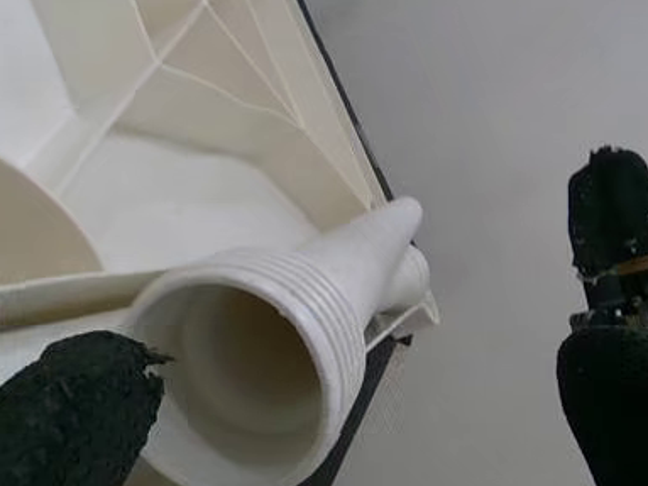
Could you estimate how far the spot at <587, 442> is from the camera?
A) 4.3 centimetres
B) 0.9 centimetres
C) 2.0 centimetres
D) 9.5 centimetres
D)

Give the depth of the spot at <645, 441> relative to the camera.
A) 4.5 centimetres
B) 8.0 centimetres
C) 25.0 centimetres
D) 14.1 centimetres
B)

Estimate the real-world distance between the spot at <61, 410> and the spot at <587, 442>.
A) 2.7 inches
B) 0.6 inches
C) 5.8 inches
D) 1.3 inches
A)

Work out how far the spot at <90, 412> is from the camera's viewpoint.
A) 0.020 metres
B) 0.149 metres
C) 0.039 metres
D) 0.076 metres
D)

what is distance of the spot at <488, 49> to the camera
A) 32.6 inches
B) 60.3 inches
A)

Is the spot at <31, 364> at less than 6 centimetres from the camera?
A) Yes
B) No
B)

